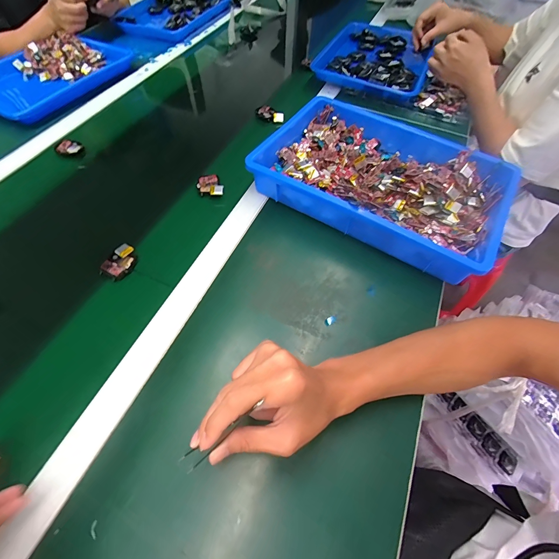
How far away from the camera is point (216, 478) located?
11.66 inches

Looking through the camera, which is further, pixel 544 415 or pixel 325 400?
pixel 544 415

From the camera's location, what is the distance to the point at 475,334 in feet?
1.09

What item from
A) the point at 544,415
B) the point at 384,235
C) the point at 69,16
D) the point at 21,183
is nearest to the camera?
the point at 384,235

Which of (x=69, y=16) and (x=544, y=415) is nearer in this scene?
(x=544, y=415)

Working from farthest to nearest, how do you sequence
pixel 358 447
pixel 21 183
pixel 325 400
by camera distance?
pixel 21 183
pixel 358 447
pixel 325 400

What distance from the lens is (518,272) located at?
4.127 feet

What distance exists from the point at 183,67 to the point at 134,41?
1.47 metres

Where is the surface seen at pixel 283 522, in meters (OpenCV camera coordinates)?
(0.003, 0.229, 0.284)

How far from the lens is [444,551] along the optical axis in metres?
0.35

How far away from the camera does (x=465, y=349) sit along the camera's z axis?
1.062ft

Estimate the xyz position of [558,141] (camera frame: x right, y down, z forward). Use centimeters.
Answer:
(50.0, -24.7, 54.2)

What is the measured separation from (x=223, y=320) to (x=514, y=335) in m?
0.33

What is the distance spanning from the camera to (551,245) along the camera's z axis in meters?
1.33

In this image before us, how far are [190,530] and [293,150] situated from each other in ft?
1.78

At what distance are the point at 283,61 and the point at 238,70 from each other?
0.34 m

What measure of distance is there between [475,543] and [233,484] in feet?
1.01

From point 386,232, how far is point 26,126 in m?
0.73

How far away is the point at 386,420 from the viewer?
1.087 feet

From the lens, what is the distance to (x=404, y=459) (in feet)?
1.03

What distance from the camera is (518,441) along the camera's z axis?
0.61 m

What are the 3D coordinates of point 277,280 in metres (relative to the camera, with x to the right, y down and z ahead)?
(-0.003, 0.002, 0.423)
